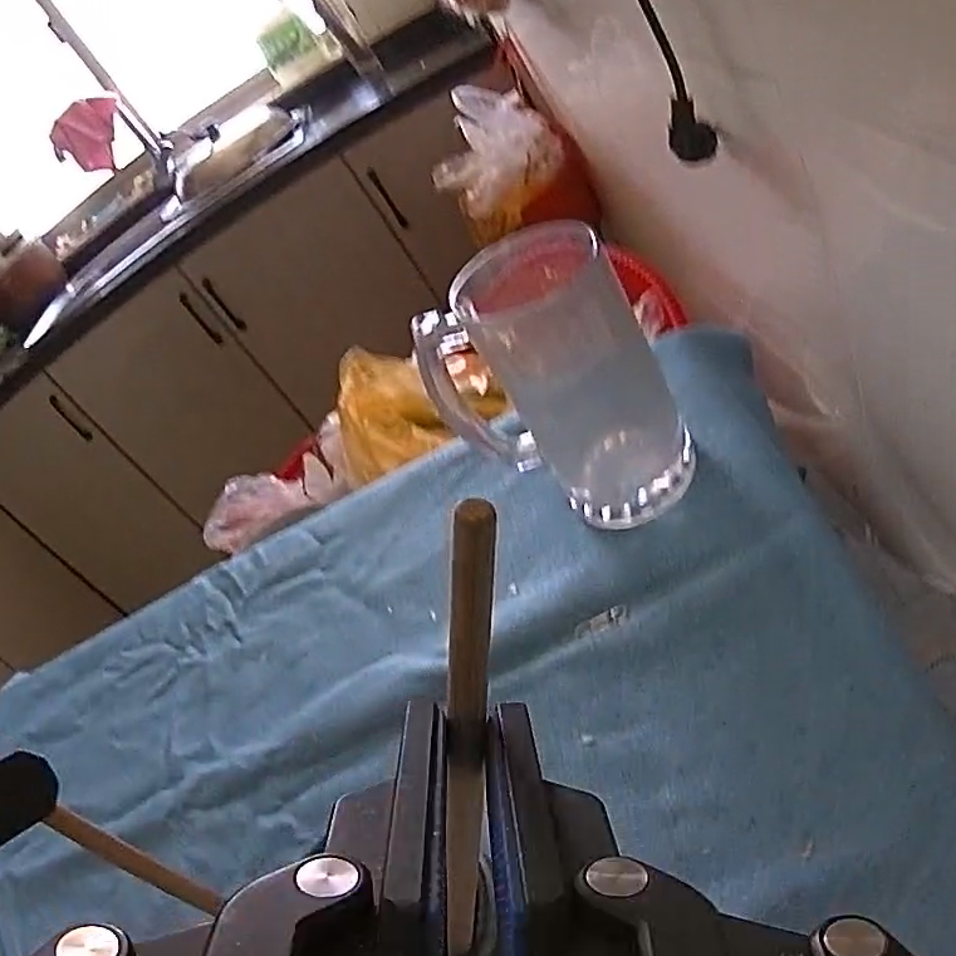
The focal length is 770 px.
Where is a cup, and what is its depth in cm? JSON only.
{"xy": [574, 418], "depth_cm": 38.6}
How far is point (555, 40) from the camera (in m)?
0.78
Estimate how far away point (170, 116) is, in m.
1.64
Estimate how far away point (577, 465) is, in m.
0.41
